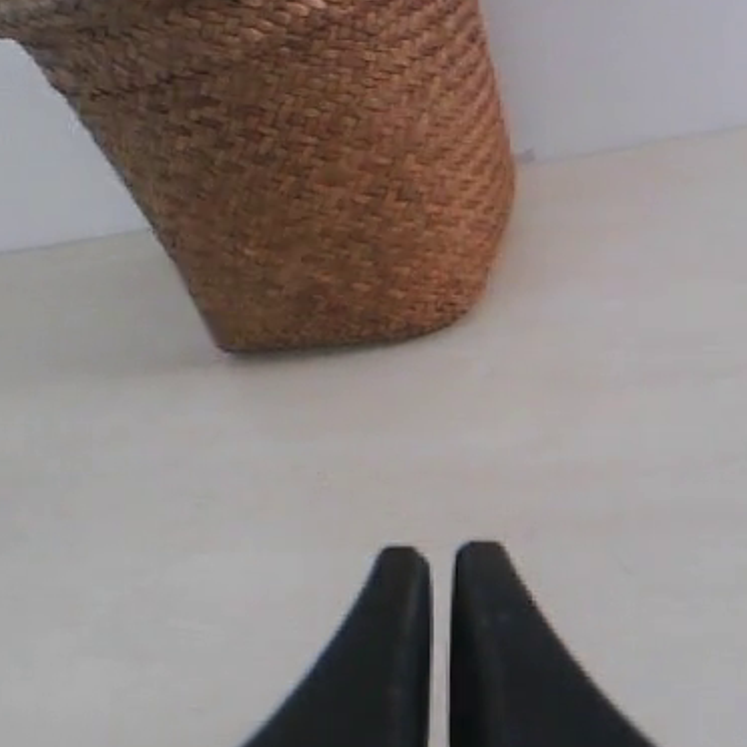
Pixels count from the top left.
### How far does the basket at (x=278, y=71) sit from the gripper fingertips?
356 mm

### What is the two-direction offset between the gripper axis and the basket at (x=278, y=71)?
left by 68 mm, up by 35 mm

